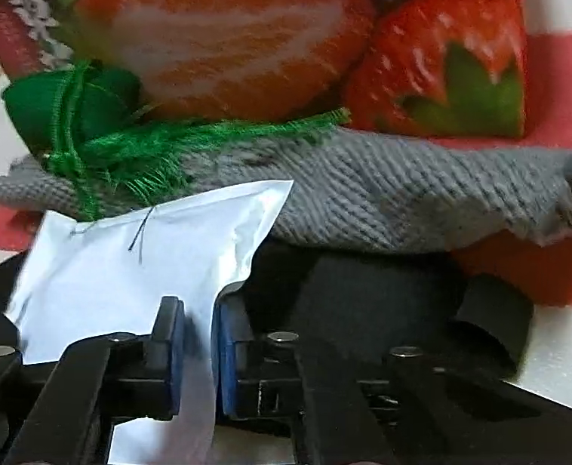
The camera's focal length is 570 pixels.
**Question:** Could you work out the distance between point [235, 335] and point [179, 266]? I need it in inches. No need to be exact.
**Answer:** 2 in

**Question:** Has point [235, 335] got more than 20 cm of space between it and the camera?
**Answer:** Nope

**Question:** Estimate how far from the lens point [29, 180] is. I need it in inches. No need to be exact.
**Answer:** 10 in

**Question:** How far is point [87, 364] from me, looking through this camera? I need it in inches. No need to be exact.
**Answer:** 4 in

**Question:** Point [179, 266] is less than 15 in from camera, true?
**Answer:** Yep

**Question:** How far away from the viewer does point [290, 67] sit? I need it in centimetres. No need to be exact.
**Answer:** 24 cm

